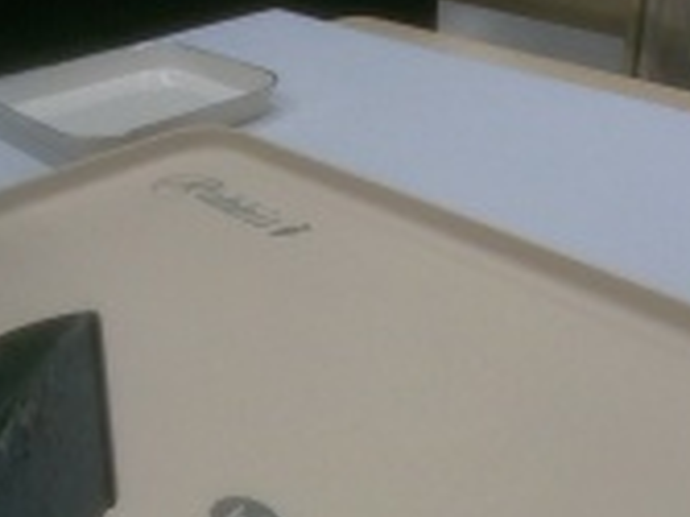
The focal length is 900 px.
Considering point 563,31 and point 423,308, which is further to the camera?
point 563,31

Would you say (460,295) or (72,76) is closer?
(460,295)

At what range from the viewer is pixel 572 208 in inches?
16.41

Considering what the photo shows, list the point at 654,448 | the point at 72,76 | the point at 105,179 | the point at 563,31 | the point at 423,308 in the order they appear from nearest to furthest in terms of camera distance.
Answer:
the point at 654,448
the point at 423,308
the point at 105,179
the point at 72,76
the point at 563,31

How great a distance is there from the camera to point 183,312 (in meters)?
0.36

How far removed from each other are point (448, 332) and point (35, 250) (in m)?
0.20

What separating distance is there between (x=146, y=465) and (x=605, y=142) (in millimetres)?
305

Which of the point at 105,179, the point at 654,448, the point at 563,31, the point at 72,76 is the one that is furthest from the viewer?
the point at 563,31

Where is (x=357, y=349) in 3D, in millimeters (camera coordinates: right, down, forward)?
(5, 34, 331)

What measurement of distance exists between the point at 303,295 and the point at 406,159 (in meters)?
0.14

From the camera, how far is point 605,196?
0.42m

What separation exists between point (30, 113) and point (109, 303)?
261mm

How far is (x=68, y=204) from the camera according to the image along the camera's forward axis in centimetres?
45.5

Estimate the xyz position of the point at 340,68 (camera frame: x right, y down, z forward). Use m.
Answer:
(-0.002, -0.127, 0.609)

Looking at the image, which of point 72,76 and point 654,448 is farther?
point 72,76

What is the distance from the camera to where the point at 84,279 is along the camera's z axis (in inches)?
15.35

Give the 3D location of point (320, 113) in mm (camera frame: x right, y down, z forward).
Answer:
(-14, -86, 544)

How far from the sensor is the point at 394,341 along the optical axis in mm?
333

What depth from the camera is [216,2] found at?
0.92 m

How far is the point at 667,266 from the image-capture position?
14.55 inches

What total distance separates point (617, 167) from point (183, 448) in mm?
271

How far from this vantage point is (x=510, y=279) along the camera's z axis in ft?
1.19

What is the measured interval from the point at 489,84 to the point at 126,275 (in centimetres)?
27.9
